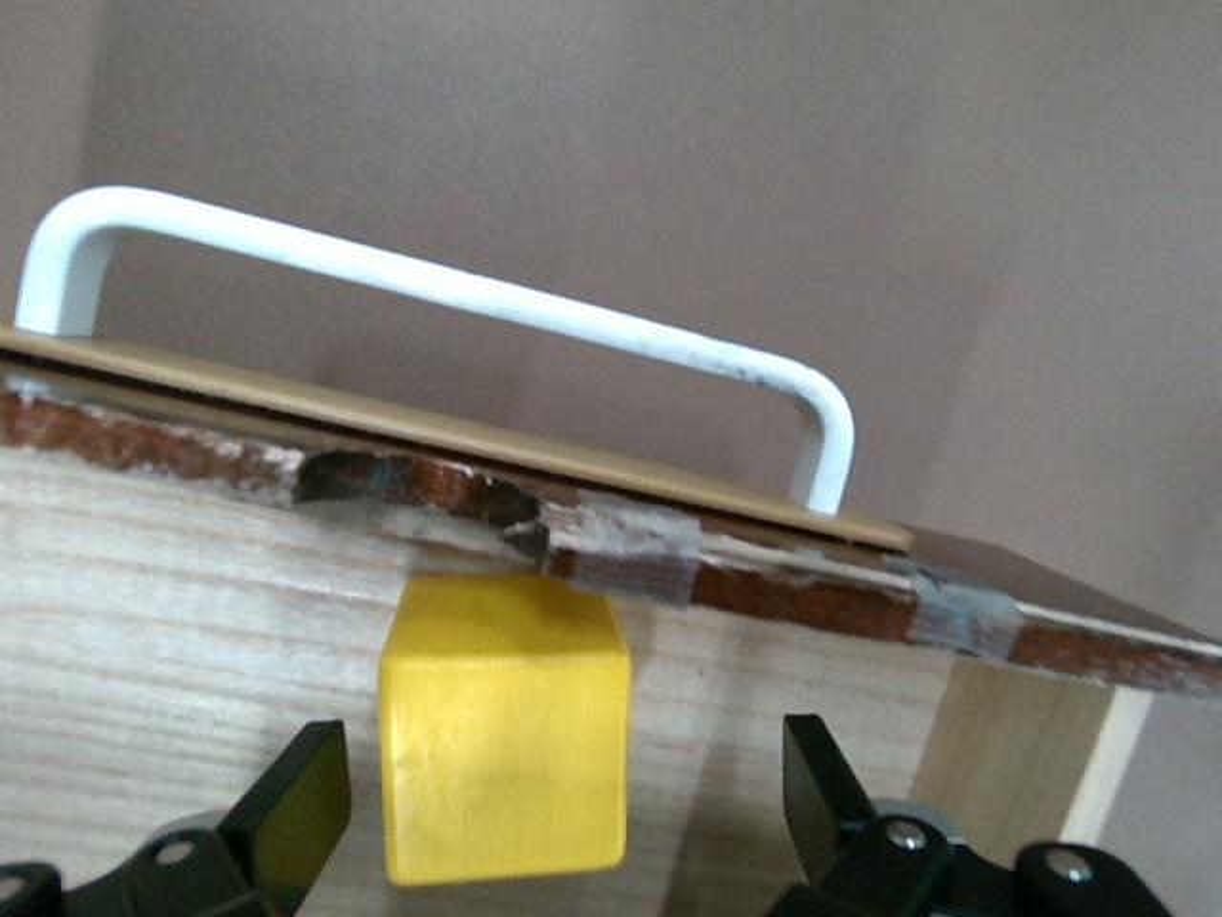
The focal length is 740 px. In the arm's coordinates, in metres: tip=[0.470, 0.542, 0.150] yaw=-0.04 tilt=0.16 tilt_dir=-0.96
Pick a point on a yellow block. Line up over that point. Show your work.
Yellow block: pixel (503, 726)
Spot straight below the gripper: (567, 730)
Gap right in the image ≈ -0.013 m
Gap up in the image ≈ 0.016 m
Image right, in the arm's axes = (cos(yaw), sin(yaw)) = (cos(-0.04), sin(-0.04)) = (0.999, -0.040)
Image up, in the arm's axes = (-sin(yaw), cos(yaw)) = (0.040, 0.999)
Move = gap right × image right + gap up × image up = -0.013 × (0.999, -0.040) + 0.016 × (0.040, 0.999) = (-0.012, 0.017) m
Target = tip + move = (0.470, 0.542) + (-0.012, 0.017) = (0.458, 0.559) m
Distance to move = √((-0.012)² + 0.017²) = 0.021 m
Already lined up (within 0.02 m)? 0.021 ≥ 0.02, so no
